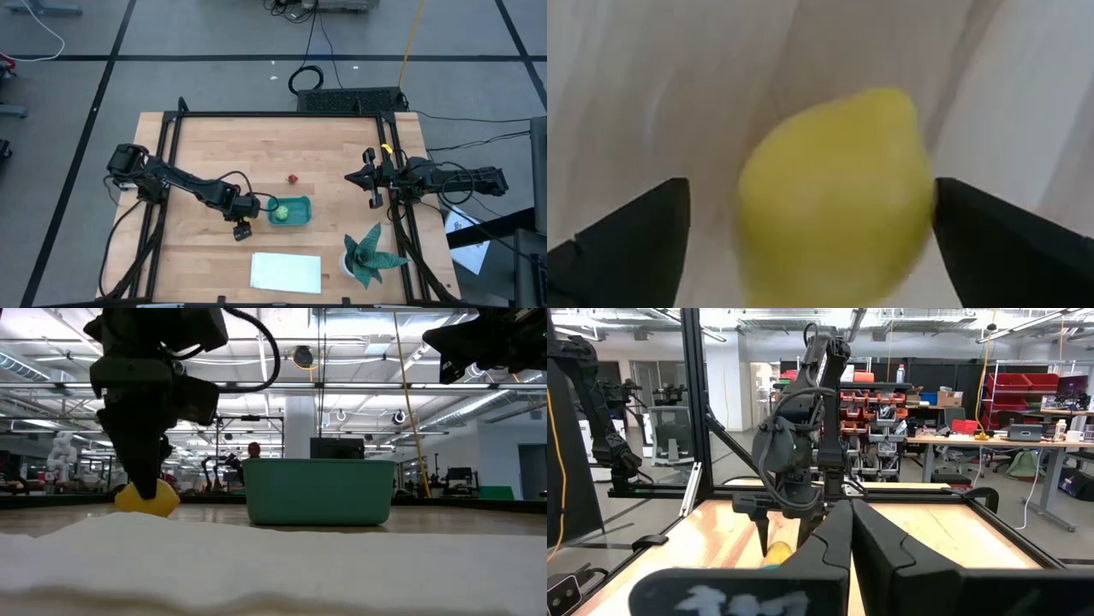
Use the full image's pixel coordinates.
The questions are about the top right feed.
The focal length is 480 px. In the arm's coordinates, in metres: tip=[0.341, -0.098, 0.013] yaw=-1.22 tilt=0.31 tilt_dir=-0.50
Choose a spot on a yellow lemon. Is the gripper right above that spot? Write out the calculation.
Yellow lemon: pixel (834, 209)
Where the gripper would land: (816, 203)
Gap right in the image ≈ 0.000 m
Gap up in the image ≈ 0.002 m
Image right, in the arm's axes = (cos(yaw), sin(yaw)) = (cos(-1.22), sin(-1.22)) = (0.344, -0.939)
Image up, in the arm's axes = (-sin(yaw), cos(yaw)) = (0.939, 0.344)
Move = gap right * image right + gap up * image up = 0.000 * (0.344, -0.939) + 0.002 * (0.939, 0.344) = (0.002, 0.001) m
Target = tip + move = (0.341, -0.098) + (0.002, 0.001) = (0.343, -0.097) m
Distance to move = sqrt(0.002^2 + 0.001^2) = 0.002 m
Lined up (within 0.02 m)? 0.002 < 0.02, so yes
